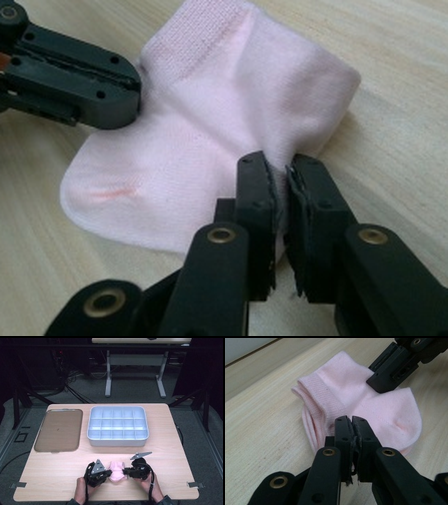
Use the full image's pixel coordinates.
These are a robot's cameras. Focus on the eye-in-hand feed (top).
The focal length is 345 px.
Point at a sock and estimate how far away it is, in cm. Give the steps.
Pixel: (222, 107)
Edges: (136, 244), (280, 26)
Apparent size = sqrt((280 - 136)**2 + (244 - 26)**2) = 261 px
Actual size ~ 7.5 cm
Depth = focal length * actual size / apparent size = 345 * 7.5 / 261 = 9.9 cm
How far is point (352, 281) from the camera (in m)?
0.062
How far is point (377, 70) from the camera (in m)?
0.122
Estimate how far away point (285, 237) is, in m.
0.090
